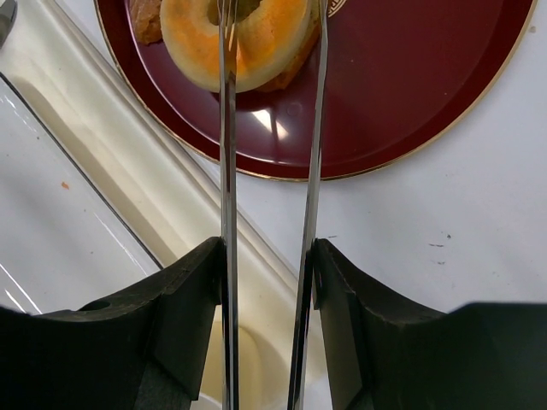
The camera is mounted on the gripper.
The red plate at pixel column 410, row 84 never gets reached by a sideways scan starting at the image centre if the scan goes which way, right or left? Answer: left
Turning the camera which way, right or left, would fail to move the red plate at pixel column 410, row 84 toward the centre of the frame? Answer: left
